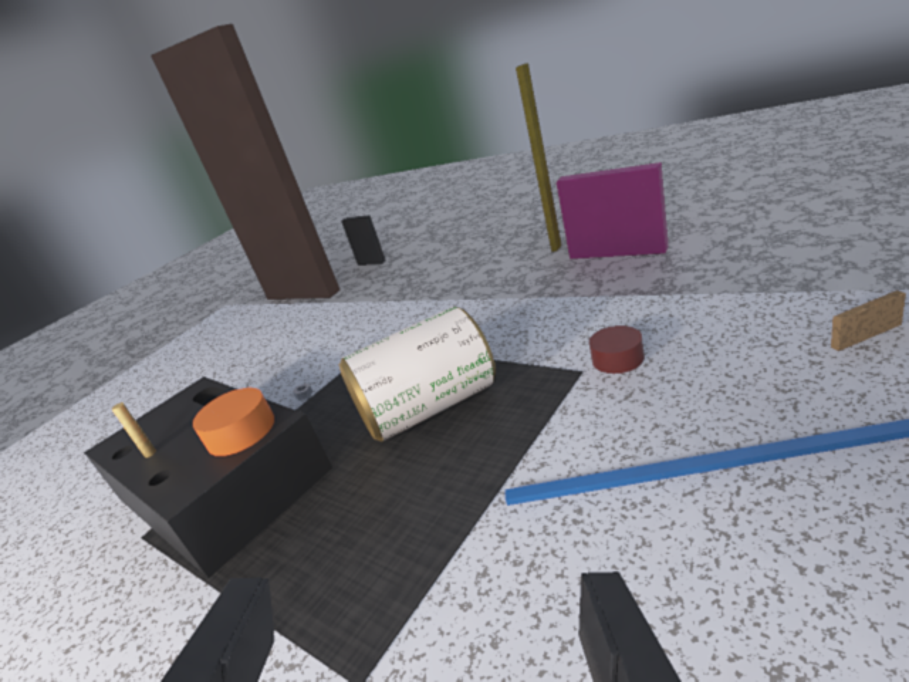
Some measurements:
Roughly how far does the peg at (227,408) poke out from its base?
2.2 cm
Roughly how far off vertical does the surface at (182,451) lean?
90 degrees
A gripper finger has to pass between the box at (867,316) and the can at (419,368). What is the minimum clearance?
24.4 cm
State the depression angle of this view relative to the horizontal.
28 degrees
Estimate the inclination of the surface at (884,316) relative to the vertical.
0 degrees
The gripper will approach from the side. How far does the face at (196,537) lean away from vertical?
0 degrees
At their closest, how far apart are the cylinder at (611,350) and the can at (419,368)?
8.0 cm
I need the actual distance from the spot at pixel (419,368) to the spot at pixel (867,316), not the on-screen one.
32.2 cm
